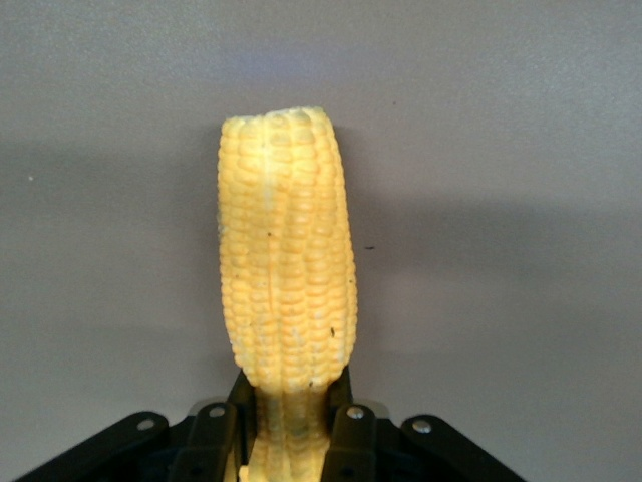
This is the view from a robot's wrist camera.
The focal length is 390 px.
Can you tell if the spot at pixel (x=240, y=168) is more than 23 cm away from the camera?
A. No
B. Yes
A. No

Depth reading at the spot at pixel (x=406, y=133)?
A. 32 cm
B. 15 cm
C. 22 cm
B. 15 cm

What is the distance between the camera and the spot at pixel (x=513, y=442)?
A. 44 cm
B. 19 cm
C. 29 cm
D. 13 cm
B. 19 cm

need distance the spot at pixel (x=240, y=168) to the spot at pixel (x=513, y=442)
A. 11 cm
B. 19 cm
B. 19 cm

Which sits in front relative to the camera, the spot at pixel (x=578, y=149) or the spot at pixel (x=313, y=365)?
A. the spot at pixel (x=578, y=149)
B. the spot at pixel (x=313, y=365)
B. the spot at pixel (x=313, y=365)

what is distance of the spot at pixel (x=374, y=51) to the camera
A. 14 cm
B. 38 cm
C. 23 cm
A. 14 cm

Let me check the distance from the spot at pixel (x=313, y=365) to the spot at pixel (x=578, y=149).
A. 13 cm
B. 26 cm
A. 13 cm

